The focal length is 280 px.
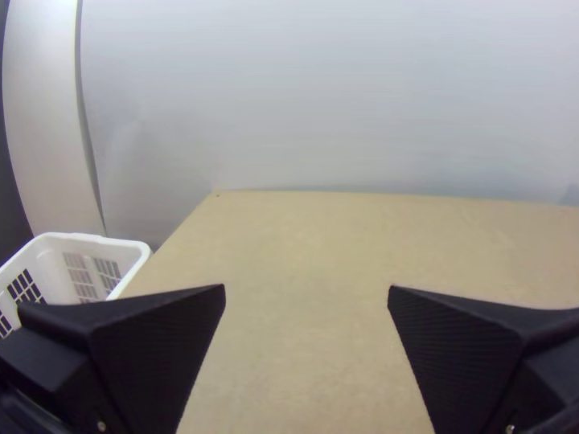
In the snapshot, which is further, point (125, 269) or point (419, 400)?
point (125, 269)

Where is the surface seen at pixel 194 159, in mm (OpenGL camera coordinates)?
(-217, 130, -595)

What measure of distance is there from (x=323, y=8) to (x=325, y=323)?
0.550 metres

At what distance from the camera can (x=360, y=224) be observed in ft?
1.470

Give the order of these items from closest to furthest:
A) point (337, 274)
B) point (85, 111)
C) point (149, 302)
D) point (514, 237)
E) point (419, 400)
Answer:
point (149, 302) < point (419, 400) < point (337, 274) < point (514, 237) < point (85, 111)

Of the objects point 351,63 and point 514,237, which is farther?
point 351,63

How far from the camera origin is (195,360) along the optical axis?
0.261 ft

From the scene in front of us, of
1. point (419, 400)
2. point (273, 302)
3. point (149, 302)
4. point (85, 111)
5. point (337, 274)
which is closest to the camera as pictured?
point (149, 302)

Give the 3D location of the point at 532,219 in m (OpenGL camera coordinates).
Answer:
(0.521, -0.003, -0.426)

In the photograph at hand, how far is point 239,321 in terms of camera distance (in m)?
0.274

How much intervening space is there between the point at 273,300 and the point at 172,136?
0.461 metres

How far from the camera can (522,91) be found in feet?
1.431

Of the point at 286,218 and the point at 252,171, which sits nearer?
the point at 286,218

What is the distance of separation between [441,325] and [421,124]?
0.559 meters

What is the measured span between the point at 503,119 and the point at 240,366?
27.70 inches

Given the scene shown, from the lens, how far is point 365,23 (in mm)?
440

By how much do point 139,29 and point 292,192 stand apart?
0.540 m

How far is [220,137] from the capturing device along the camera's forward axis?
57.0cm

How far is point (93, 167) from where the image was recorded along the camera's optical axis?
25.38 inches

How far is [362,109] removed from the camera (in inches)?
20.56

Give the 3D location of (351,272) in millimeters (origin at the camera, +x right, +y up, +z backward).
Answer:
(78, -70, -341)

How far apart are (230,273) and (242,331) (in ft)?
0.331

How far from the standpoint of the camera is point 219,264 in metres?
0.368
